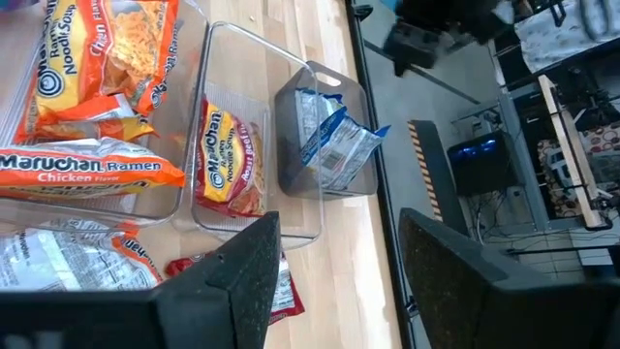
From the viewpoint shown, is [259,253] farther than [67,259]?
No

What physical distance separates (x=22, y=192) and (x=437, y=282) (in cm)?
25.3

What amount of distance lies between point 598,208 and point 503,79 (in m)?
2.645

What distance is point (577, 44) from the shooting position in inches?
153.49

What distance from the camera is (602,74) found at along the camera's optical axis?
303.9cm

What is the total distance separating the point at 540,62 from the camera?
13.692ft

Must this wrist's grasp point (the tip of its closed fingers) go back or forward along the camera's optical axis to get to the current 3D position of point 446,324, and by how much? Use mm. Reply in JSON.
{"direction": "back", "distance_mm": 31}

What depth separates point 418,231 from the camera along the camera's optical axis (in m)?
0.091

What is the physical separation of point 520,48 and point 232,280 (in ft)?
18.314

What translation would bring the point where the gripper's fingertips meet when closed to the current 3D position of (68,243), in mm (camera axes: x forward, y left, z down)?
(133, 198, 36)

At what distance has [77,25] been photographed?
26.5 cm

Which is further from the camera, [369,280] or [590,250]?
[590,250]

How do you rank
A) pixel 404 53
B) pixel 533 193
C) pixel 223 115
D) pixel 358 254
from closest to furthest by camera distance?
pixel 404 53 → pixel 223 115 → pixel 358 254 → pixel 533 193

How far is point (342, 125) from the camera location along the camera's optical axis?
1.385ft

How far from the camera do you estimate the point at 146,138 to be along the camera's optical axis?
34.6 centimetres

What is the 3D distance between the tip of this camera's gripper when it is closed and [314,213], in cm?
39.6

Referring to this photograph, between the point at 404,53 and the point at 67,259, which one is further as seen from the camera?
the point at 404,53

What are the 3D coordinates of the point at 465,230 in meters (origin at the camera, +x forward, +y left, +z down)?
(2.756, -1.365, 0.503)

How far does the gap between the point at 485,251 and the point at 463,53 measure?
458.5 centimetres

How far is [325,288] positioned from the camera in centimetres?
47.9

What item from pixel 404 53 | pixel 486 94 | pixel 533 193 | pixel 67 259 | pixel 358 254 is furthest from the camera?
pixel 486 94

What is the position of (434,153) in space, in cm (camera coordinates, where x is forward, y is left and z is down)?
(275.1, -108.7, -16.8)

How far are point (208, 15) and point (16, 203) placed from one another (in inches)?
14.31

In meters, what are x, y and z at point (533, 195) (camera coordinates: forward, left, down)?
(2.709, -1.935, 0.195)

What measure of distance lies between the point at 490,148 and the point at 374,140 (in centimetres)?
270.1

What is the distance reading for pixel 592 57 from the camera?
313.6 centimetres

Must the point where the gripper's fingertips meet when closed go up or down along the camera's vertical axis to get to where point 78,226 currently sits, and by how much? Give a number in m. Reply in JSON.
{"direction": "down", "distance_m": 0.024}
